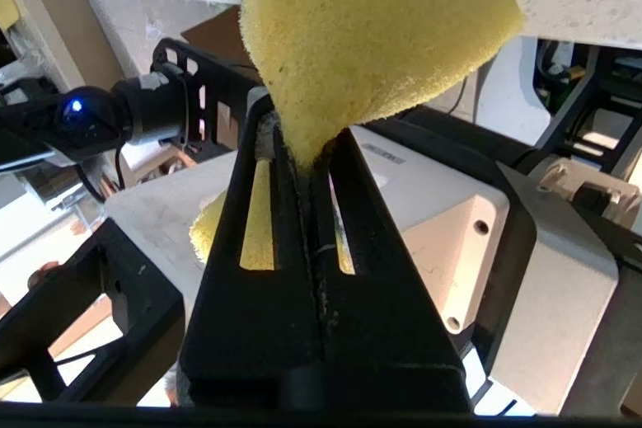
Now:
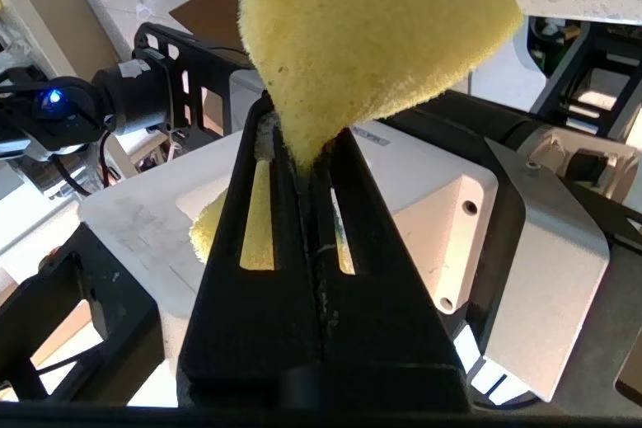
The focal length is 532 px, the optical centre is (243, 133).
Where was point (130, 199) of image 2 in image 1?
[154, 198]
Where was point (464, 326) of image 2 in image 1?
[470, 348]
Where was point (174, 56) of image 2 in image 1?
[192, 71]
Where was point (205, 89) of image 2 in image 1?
[222, 104]
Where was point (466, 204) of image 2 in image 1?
[477, 224]
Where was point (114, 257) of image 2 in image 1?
[140, 251]
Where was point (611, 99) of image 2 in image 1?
[614, 139]
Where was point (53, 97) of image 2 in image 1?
[75, 106]
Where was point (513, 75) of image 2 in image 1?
[518, 111]
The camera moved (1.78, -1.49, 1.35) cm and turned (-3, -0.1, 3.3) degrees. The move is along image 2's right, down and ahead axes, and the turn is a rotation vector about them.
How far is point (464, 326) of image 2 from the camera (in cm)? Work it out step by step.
In image 1: (470, 348)
Lens distortion: small
With the camera's turn undone = (470, 348) rotated by (3, 0.1, -3.3) degrees = (478, 303)
Shift in y = 303 - 326 = -23 px
Pixels from centre = 303 - 133 = 170 px
Depth = (focal length * move down - pixels from centre * move ahead) / shift = (532 * (-1.49) - 170 * 1.35) / (-23) = (-792.68 - 229.5) / (-23) = -1022.18 / (-23) = 44.4 cm
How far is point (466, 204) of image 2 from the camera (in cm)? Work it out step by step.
In image 1: (477, 224)
Lens distortion: small
With the camera's turn undone = (477, 224) rotated by (3, 0.1, -3.3) degrees = (481, 182)
Shift in y = 182 - 204 = -22 px
Pixels from centre = 182 - 133 = 49 px
Depth = (focal length * move down - pixels from centre * move ahead) / shift = (532 * (-1.49) - 49 * 1.35) / (-22) = (-792.68 - 66.15) / (-22) = -858.83 / (-22) = 39.0 cm
